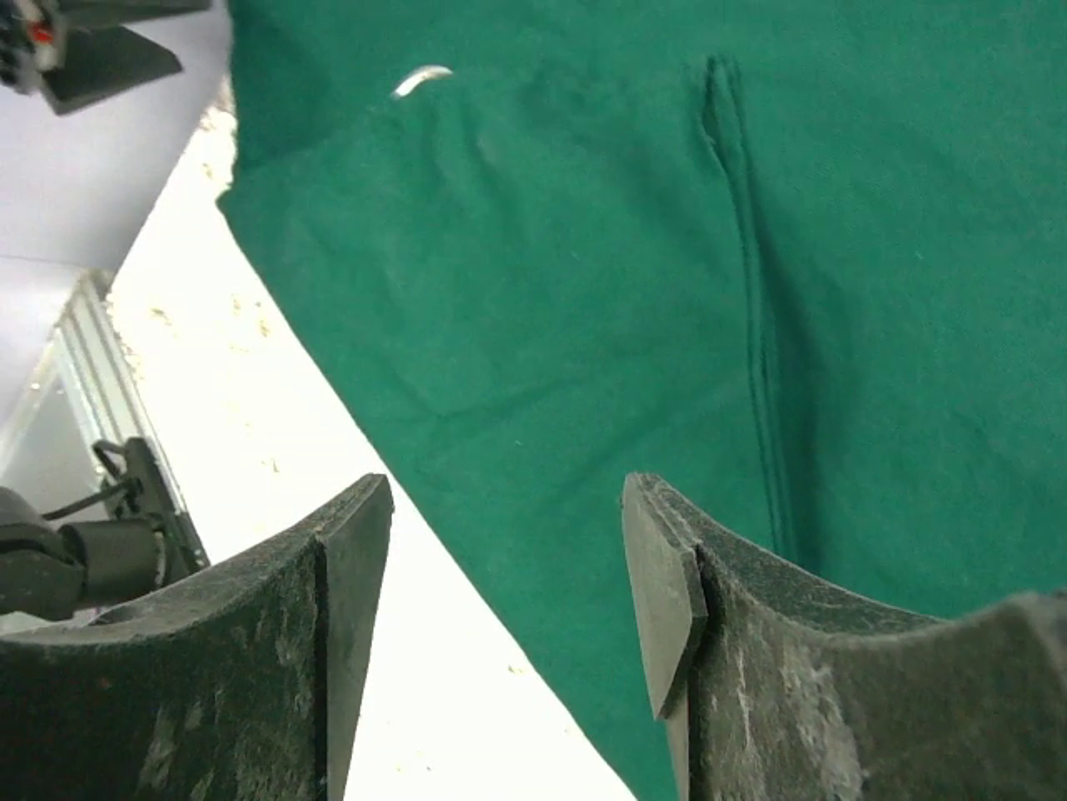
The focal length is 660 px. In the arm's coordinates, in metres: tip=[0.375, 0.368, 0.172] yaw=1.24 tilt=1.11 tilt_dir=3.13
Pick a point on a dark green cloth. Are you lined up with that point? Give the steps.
Dark green cloth: pixel (736, 251)
Spot straight below the gripper: (712, 486)
Offset right in the image: about 0.027 m
Offset up in the image: about 0.083 m
Image right, in the arm's axes = (cos(yaw), sin(yaw)) = (cos(1.24), sin(1.24)) = (0.325, 0.946)
Image up, in the arm's axes = (-sin(yaw), cos(yaw)) = (-0.946, 0.325)
Move = offset right * image right + offset up * image up = 0.027 * (0.325, 0.946) + 0.083 * (-0.946, 0.325) = (-0.070, 0.053) m
New position = tip + move = (0.375, 0.368) + (-0.070, 0.053) = (0.305, 0.421) m
Distance to move = sqrt((-0.070)^2 + 0.053^2) = 0.088 m
Lined up (within 0.02 m)? 0.088 >= 0.02, so no
